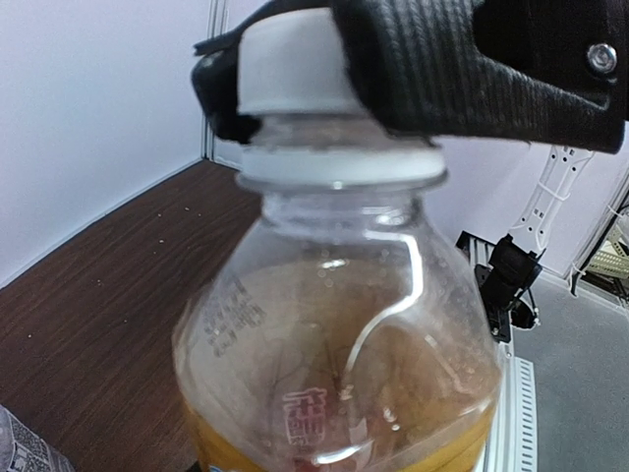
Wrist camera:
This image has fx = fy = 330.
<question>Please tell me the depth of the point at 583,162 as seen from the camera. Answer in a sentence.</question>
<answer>The camera is separated from the point at 583,162 by 0.345 m.</answer>
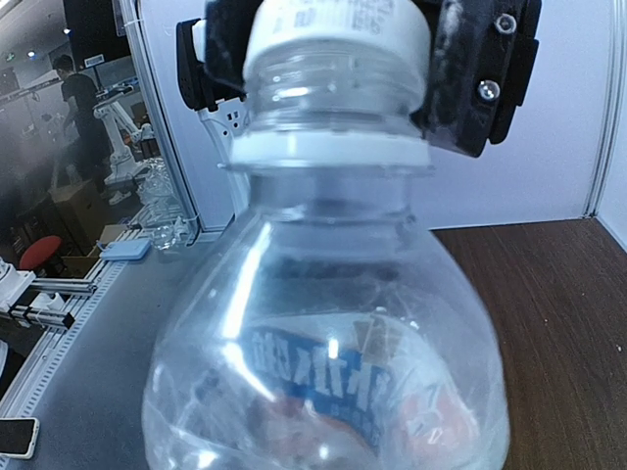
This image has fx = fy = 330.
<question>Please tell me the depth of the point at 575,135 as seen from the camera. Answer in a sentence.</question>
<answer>The camera is separated from the point at 575,135 by 0.574 m.</answer>
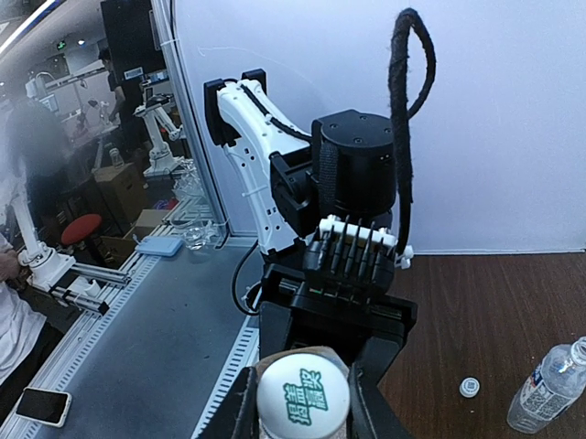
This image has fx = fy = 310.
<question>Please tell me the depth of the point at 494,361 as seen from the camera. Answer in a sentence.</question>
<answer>The camera is separated from the point at 494,361 by 0.405 m.</answer>
